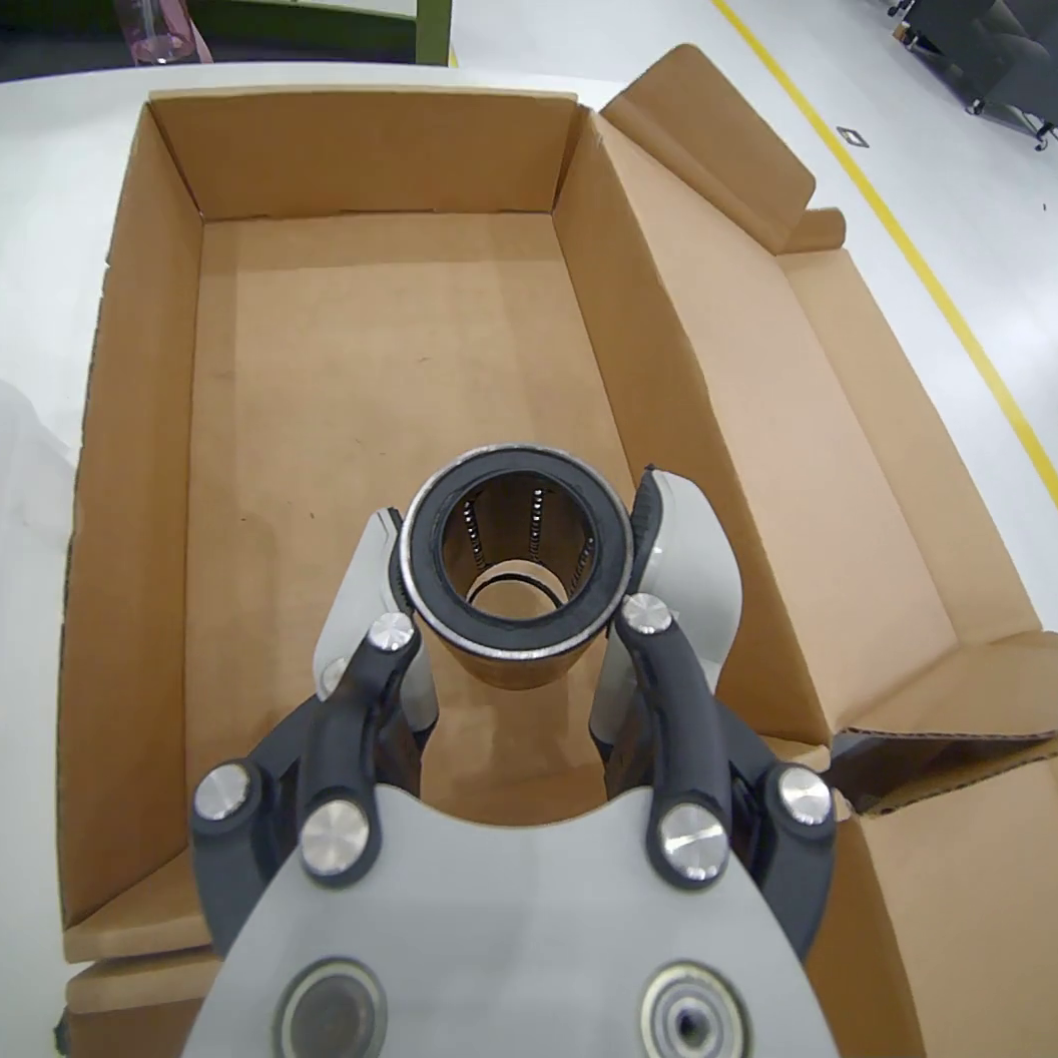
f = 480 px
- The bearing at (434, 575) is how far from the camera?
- 10.3cm
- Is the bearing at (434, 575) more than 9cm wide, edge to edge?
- no
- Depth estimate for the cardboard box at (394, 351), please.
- 24.6cm
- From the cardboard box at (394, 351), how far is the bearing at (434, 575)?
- 18.0cm
